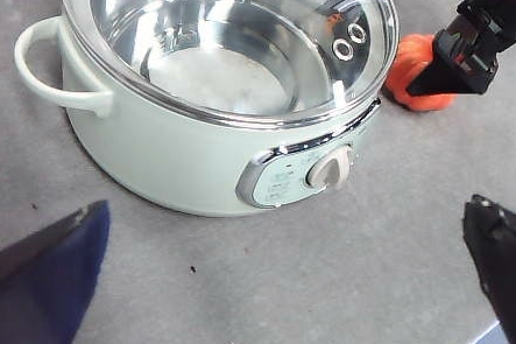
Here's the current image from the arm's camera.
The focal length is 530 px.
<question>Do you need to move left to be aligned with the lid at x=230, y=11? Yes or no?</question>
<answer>yes</answer>
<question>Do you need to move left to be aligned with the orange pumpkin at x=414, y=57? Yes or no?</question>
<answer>no</answer>
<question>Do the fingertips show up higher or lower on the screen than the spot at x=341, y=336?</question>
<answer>higher</answer>
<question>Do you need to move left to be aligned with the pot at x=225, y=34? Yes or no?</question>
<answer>yes</answer>
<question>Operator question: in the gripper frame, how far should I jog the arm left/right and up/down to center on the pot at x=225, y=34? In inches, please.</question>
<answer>left by 2.4 inches, down by 1.6 inches</answer>
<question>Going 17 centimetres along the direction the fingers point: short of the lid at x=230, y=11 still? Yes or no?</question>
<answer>yes</answer>
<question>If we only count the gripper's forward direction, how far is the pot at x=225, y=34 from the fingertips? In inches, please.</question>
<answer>15.3 inches</answer>
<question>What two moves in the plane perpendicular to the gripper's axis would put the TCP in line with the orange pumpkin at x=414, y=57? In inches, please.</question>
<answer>right by 4.8 inches, down by 2.5 inches</answer>
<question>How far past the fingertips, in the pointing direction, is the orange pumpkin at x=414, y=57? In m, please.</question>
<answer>0.385 metres</answer>
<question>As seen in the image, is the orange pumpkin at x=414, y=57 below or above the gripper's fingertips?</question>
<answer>above</answer>
